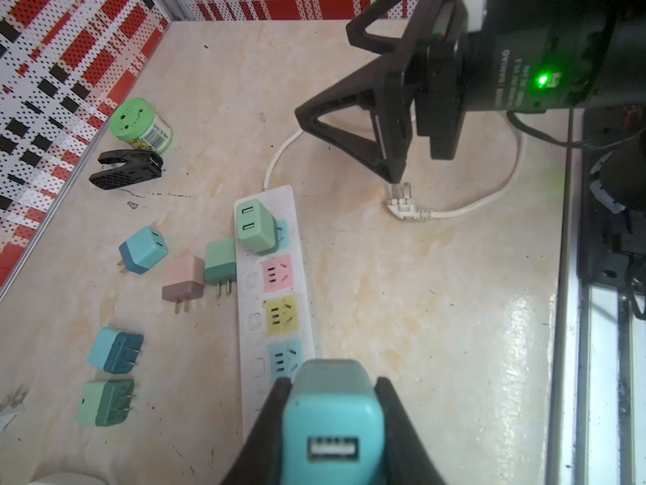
Which has the larger distance to the camera, the teal plug seen at column 333, row 423 or the power strip seen at column 251, row 294? Reply in plain English. The power strip is farther.
What distance is the spot at pixel column 285, row 278 from the camera at? Reply in plain English. Around 294 mm.
From the camera, how far is the spot at pixel column 68, row 211? Reply in plain English. I'd estimate 460 mm.
the depth at the spot at pixel column 480, row 17? Reply in plain English. Estimated at 134 mm.
Let me know the depth of the spot at pixel column 254, row 437. Reply in plain English. 68 mm from the camera.
what is distance between the power strip seen at column 251, row 294 and the teal plug seen at column 333, row 423
Reply in plain English. Around 245 mm.
Any idea how far the spot at pixel column 285, row 278 is from the spot at pixel column 68, row 211? Reply in plain English. About 419 mm.
